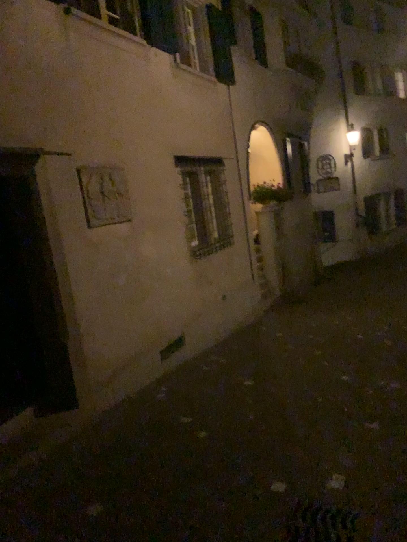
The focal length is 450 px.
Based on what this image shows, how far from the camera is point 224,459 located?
3.32m

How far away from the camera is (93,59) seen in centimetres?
472

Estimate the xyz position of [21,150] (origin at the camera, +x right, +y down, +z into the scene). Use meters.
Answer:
(-1.49, -0.95, 3.74)

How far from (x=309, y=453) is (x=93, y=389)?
2181 millimetres

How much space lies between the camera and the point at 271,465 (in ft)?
10.4

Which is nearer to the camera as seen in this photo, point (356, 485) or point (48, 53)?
point (356, 485)

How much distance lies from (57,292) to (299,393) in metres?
2.53

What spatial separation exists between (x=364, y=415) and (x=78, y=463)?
2387 mm

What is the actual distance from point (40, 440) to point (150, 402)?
1177 millimetres

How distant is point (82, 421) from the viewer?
4074 millimetres

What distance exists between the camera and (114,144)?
16.2ft

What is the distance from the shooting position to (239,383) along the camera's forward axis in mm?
4918

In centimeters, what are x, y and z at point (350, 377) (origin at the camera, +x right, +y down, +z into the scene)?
(157, 119, 485)

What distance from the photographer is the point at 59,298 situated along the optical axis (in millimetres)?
4074

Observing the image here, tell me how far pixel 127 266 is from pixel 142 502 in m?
2.64

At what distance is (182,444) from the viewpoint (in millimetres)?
3602

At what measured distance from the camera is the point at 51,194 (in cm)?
403

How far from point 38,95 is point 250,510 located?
3631 mm

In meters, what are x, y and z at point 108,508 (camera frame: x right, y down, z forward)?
(-0.59, 1.51, 2.82)
